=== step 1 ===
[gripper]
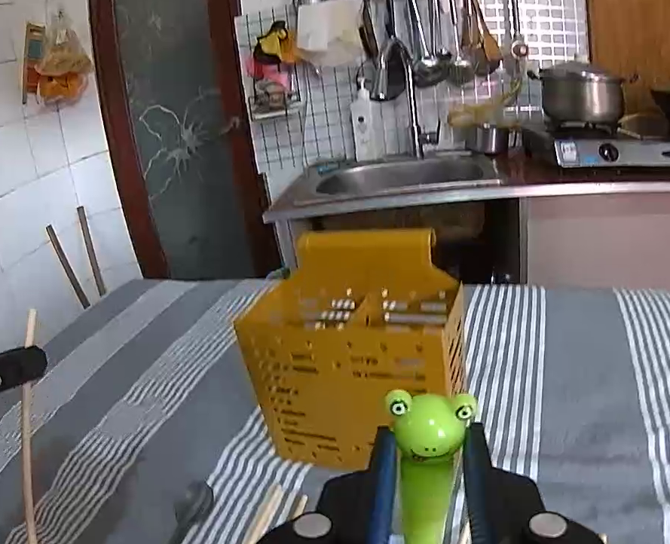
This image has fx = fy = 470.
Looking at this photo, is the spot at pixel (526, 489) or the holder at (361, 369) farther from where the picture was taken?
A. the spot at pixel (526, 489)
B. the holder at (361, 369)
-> B.
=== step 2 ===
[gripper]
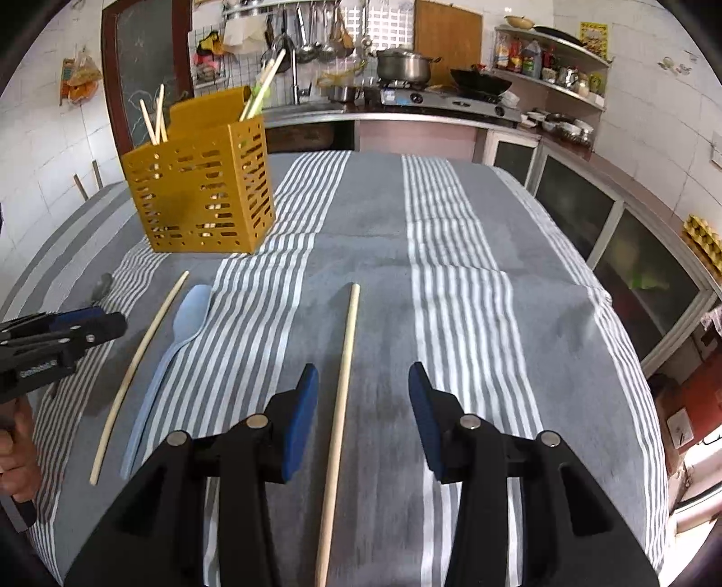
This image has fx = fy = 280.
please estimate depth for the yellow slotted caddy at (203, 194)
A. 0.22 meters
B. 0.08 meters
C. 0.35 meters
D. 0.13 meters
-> A.
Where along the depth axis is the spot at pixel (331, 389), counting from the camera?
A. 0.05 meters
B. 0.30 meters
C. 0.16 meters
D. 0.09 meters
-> C.
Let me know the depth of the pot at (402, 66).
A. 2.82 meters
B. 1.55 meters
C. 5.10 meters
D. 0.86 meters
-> D.
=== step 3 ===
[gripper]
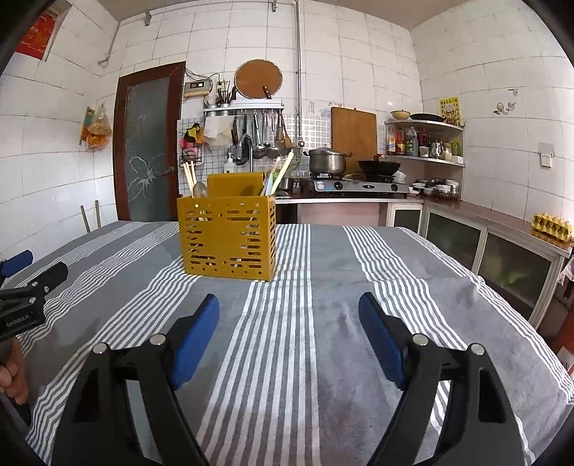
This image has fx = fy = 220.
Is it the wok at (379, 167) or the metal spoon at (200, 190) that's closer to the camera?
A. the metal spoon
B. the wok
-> A.
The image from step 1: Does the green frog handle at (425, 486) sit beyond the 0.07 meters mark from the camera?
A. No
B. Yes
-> B.
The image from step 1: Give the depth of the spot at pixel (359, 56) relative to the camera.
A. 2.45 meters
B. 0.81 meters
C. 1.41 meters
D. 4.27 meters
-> C.
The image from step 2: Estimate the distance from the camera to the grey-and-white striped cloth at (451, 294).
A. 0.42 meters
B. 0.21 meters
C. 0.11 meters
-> B.
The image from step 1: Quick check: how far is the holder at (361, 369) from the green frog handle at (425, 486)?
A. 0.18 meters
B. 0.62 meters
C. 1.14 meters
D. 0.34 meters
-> A.
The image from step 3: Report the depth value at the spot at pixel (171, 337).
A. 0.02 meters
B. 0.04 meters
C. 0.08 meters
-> C.
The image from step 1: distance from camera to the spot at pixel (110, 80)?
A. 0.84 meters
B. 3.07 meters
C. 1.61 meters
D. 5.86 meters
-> C.
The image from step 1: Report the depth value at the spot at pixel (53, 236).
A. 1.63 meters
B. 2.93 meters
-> A.
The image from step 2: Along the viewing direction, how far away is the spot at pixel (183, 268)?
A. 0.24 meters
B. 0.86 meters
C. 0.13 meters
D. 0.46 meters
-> A.
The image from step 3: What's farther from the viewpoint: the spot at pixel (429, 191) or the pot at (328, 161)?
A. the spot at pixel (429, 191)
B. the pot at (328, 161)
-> A.
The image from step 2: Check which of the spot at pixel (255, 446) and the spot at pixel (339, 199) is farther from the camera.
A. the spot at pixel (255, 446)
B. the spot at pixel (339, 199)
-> B.
